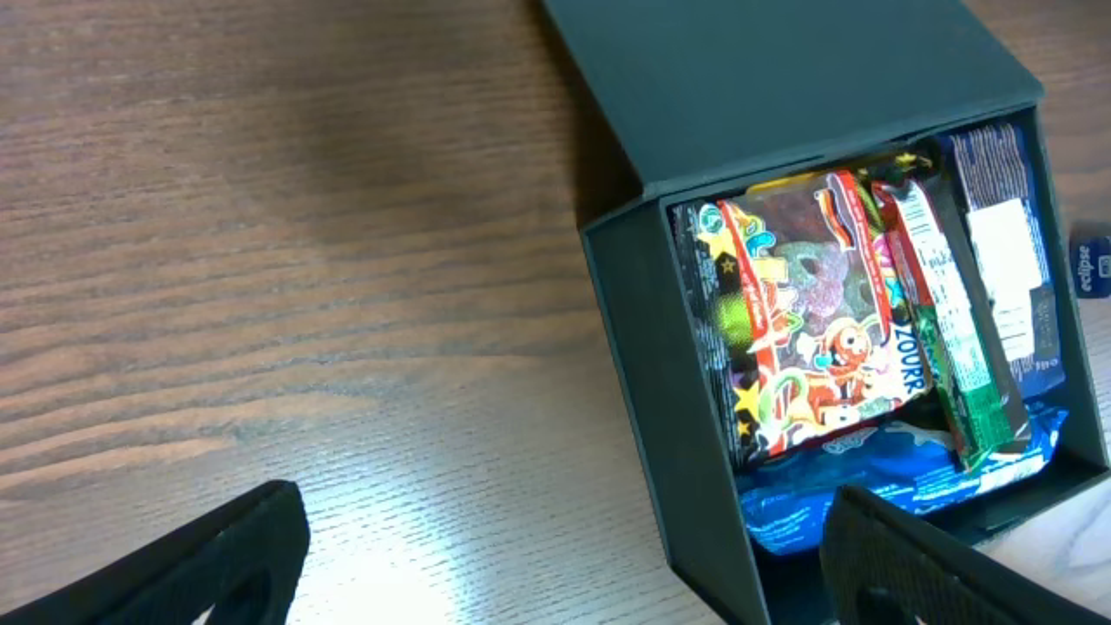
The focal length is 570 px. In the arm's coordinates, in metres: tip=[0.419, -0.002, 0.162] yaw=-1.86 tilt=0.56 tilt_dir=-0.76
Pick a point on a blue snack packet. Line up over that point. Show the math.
Blue snack packet: pixel (893, 457)
Going straight down, the gripper lands at: (455, 397)
Error right in the image ≈ 0.184 m
Error up in the image ≈ -0.022 m
Image right, in the arm's axes = (cos(yaw), sin(yaw)) = (cos(-1.86), sin(-1.86)) = (-0.285, -0.958)
Image up, in the arm's axes = (-sin(yaw), cos(yaw)) = (0.958, -0.285)
Move = error right × image right + error up × image up = 0.184 × (-0.285, -0.958) + (-0.022) × (0.958, -0.285) = (-0.074, -0.170) m
Target = tip + move = (0.419, -0.002) + (-0.074, -0.170) = (0.345, -0.172) m
Distance to move = √((-0.074)² + (-0.170)²) = 0.185 m
Already lined up (within 0.02 m)? 0.185 ≥ 0.02, so no
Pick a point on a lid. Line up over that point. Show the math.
Lid: pixel (742, 84)
Going straight down, the gripper lands at: (455, 397)
Error right in the image ≈ 0.106 m
Error up in the image ≈ 0.133 m
Image right, in the arm's axes = (cos(yaw), sin(yaw)) = (cos(-1.86), sin(-1.86)) = (-0.285, -0.958)
Image up, in the arm's axes = (-sin(yaw), cos(yaw)) = (0.958, -0.285)
Move = error right × image right + error up × image up = 0.106 × (-0.285, -0.958) + 0.133 × (0.958, -0.285) = (0.097, -0.139) m
Target = tip + move = (0.419, -0.002) + (0.097, -0.139) = (0.516, -0.141) m
Distance to move = √(0.097² + (-0.139)²) = 0.169 m
Already lined up (within 0.02 m)? 0.169 ≥ 0.02, so no
